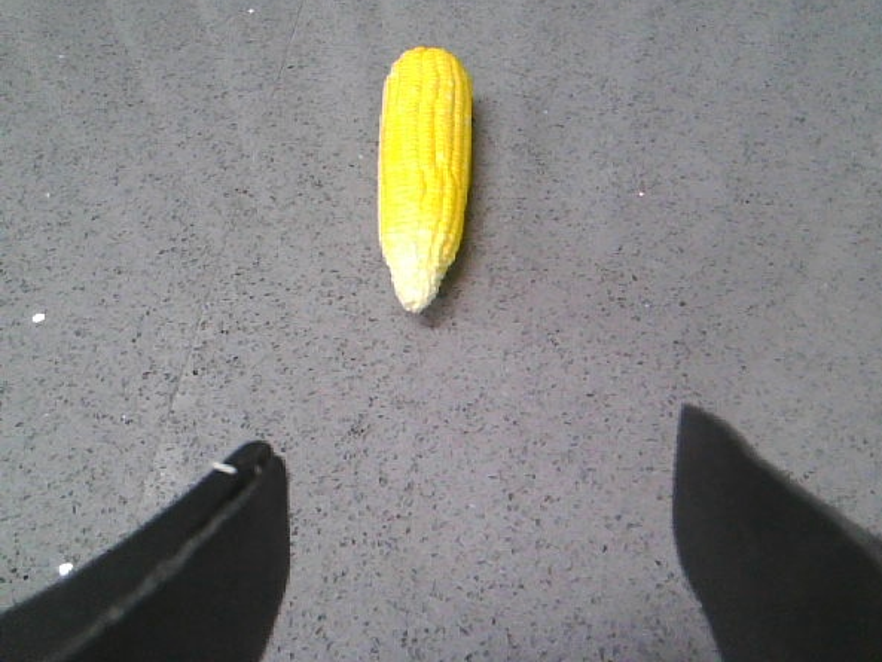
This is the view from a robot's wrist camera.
From the fingertips, how far forward (along the gripper axis) is the corn at x=427, y=90 in meters? Leave out the unit.
Answer:
0.315
I need to center on the corn at x=427, y=90. Shift left or right?
Answer:
left
Give the vertical distance between the gripper's pointing direction and the corn at x=427, y=90 in the hand-mounted camera view. I need it in meters. Leave out the unit. Positive means down.
Answer:
-0.031
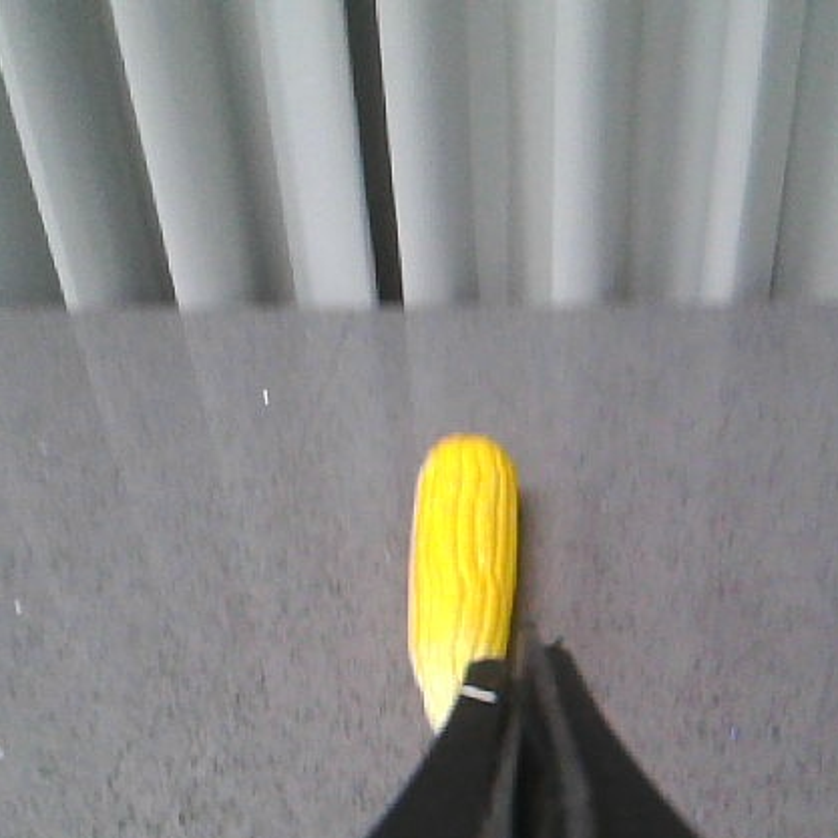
From the fingertips, how far forward (along the gripper axis) is the corn at x=465, y=497 in meters? Leave out the unit.
Answer:
0.333
I need to center on the corn at x=465, y=497. Shift left or right?
Answer:
left
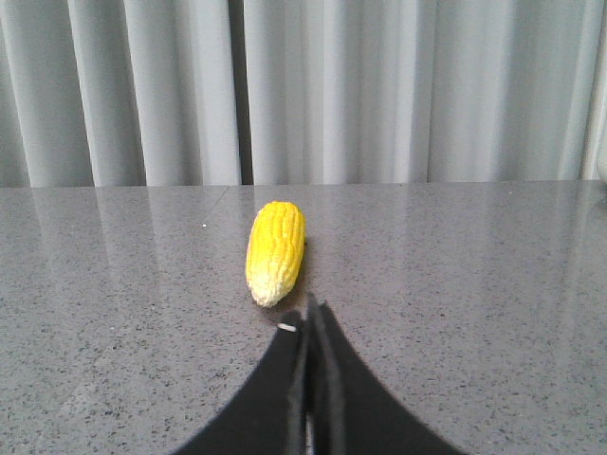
From the fingertips, how far forward (along the gripper axis) is the corn at x=275, y=251 in meters? Leave out the unit.
Answer:
0.240
I need to center on the corn at x=275, y=251. Shift left or right?
Answer:
left
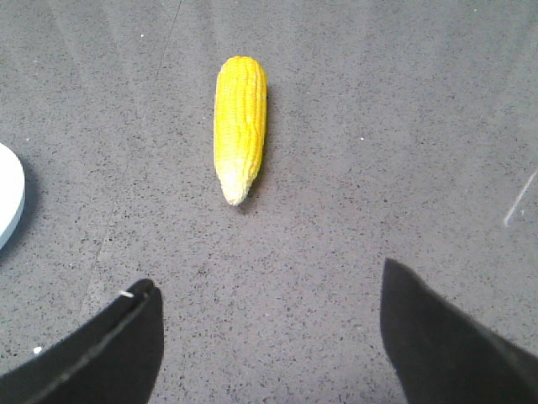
From the fingertips, how far forward (along the gripper axis) is the corn at x=241, y=80 in meters? Leave out the unit.
Answer:
0.316
I need to center on the corn at x=241, y=80. Shift left or right?
Answer:
left
